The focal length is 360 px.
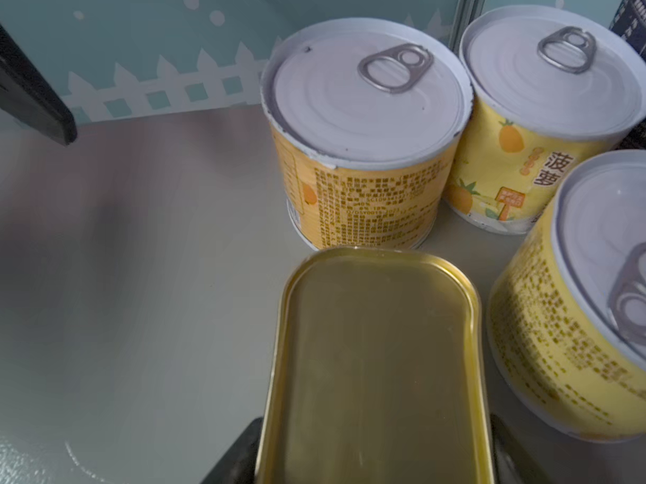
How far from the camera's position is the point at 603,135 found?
108 mm

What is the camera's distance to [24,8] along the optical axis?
498mm

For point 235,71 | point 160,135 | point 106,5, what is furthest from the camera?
point 235,71

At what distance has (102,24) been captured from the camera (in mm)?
531

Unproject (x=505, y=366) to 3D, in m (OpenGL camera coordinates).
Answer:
(0.069, -0.045, -0.126)

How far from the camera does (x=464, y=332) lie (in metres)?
0.09

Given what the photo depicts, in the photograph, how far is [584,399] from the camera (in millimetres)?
96

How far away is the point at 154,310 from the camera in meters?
0.16

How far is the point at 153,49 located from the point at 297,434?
24.69 inches

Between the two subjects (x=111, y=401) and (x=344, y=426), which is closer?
(x=344, y=426)

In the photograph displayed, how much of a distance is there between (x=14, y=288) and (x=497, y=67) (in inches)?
8.31

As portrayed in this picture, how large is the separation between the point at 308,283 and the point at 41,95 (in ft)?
0.34

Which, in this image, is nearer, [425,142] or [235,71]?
[425,142]

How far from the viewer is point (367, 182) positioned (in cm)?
11.3

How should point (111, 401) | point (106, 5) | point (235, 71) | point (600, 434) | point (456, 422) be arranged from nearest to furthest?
1. point (456, 422)
2. point (600, 434)
3. point (111, 401)
4. point (106, 5)
5. point (235, 71)

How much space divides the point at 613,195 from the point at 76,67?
676mm

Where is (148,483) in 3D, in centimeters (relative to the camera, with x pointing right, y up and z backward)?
(-5.5, -7.3, -12.6)

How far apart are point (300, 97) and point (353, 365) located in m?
0.09

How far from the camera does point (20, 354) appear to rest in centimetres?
15.1

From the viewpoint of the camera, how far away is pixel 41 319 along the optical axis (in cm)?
15.7

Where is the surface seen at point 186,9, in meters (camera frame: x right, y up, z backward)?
(-0.188, 0.310, -0.541)

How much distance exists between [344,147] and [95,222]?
0.422 feet
